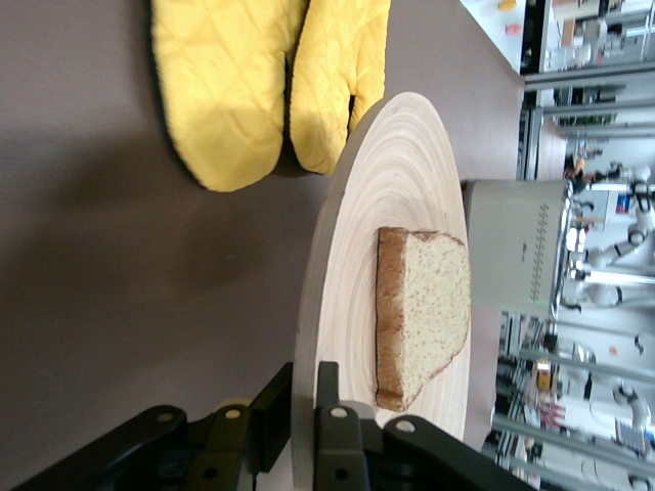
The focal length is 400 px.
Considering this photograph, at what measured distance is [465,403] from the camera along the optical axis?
0.37 meters

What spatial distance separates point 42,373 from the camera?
0.17 m

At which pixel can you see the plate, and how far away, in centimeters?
(357,235), 21.6 centimeters

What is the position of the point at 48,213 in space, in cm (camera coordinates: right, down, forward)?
(-12.3, -1.6, 17.1)

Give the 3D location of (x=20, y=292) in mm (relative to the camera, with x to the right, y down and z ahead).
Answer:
(-130, 18, 165)

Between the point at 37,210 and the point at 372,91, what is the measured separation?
0.29 meters

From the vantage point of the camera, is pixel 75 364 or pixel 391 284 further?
pixel 391 284

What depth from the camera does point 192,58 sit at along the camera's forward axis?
0.21 meters

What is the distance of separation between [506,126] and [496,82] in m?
0.19

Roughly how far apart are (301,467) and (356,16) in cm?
33.0

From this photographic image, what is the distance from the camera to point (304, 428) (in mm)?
130

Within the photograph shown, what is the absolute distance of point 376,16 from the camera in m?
0.36

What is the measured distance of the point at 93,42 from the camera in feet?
0.59

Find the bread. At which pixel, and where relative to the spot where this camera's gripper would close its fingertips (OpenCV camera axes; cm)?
(425, 307), offset (7.5, -2.3, 10.5)

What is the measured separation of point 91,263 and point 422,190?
20.8 cm

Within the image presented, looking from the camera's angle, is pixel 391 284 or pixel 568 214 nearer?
pixel 391 284

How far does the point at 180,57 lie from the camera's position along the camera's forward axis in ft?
0.67

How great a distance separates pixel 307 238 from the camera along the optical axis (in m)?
0.34

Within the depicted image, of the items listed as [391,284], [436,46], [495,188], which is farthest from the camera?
[495,188]
